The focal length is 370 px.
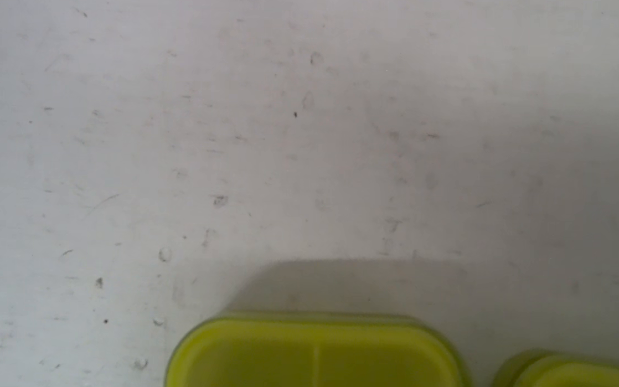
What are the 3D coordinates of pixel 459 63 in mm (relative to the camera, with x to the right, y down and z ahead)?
(46, -36, 118)

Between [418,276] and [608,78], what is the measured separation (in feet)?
0.270

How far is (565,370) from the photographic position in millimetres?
88

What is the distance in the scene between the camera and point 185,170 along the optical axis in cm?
11.2

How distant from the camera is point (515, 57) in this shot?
0.119 metres

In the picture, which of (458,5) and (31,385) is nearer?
(31,385)

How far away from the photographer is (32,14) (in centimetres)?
12.2

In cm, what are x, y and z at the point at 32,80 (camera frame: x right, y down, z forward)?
(-8.4, -3.1, 11.8)

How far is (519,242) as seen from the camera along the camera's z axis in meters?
0.108

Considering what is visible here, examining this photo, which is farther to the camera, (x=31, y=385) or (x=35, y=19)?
(x=35, y=19)

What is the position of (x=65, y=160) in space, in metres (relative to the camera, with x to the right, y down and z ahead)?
(-0.072, -0.009, 0.113)

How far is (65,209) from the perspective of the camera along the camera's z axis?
0.360 ft

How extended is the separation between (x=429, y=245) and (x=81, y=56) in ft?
0.388

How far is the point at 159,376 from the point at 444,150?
4.06 inches

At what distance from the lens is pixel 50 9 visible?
0.122m

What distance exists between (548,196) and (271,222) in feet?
0.271

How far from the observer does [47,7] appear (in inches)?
4.83

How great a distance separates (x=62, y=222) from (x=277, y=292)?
65 millimetres

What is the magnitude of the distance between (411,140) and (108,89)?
0.093m

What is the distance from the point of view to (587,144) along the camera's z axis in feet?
0.371
